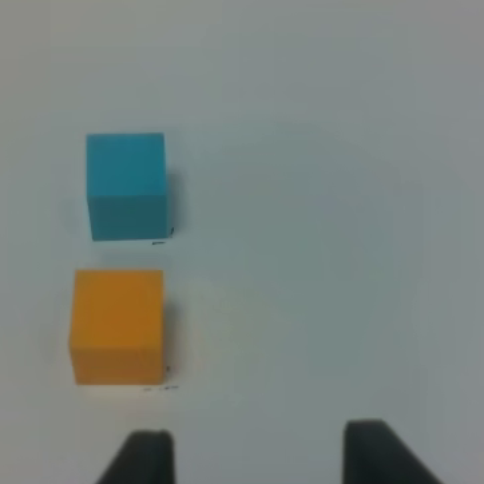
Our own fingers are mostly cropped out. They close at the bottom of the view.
The separation between the fingertips and the orange cube @ [116, 322] measures 0.247 metres.
The fingertips would draw even with the matte blue cube @ [125, 165] after a forward move of 0.303 metres.
